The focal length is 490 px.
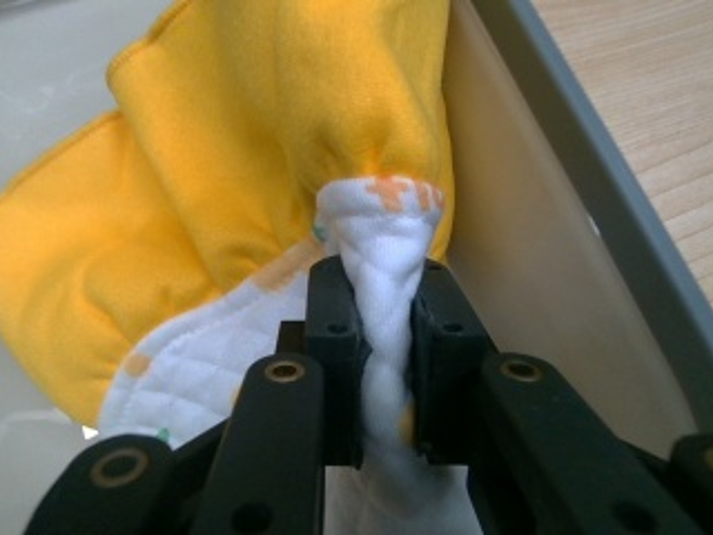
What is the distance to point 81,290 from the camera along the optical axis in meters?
0.136

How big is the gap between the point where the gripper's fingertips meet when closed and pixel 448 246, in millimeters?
61

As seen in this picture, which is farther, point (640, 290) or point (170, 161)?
point (170, 161)

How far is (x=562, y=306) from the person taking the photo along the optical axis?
12.1cm

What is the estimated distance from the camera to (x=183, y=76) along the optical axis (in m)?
0.132

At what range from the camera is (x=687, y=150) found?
209mm

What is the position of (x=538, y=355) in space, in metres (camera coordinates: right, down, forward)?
(0.050, 0.024, 0.137)

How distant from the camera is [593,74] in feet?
0.711

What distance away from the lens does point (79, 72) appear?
19.4 centimetres

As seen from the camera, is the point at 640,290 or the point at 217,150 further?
the point at 217,150

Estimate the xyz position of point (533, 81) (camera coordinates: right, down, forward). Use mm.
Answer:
(38, -41, 108)

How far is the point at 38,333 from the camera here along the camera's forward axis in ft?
0.442

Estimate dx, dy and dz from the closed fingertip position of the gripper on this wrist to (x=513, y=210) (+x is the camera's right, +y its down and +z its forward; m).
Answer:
(0.038, -0.022, 0.014)

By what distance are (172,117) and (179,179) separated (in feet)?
0.061

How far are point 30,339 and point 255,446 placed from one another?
114mm

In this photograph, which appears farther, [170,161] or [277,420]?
[170,161]

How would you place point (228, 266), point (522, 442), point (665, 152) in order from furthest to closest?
point (665, 152) > point (228, 266) > point (522, 442)

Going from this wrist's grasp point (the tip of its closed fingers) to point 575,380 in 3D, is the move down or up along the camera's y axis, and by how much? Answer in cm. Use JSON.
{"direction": "down", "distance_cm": 2.0}

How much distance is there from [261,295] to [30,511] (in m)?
0.113

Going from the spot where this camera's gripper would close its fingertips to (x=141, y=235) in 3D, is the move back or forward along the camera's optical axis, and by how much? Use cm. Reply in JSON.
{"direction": "forward", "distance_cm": 3.2}

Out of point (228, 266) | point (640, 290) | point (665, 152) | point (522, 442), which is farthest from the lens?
point (665, 152)

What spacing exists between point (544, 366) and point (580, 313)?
1.89 inches

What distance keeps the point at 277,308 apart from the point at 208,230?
27 millimetres

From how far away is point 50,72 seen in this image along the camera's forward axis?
0.193m

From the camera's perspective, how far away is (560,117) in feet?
0.341

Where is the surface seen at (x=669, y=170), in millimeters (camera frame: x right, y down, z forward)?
(128, -40, 205)

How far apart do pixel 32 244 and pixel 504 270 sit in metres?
0.143
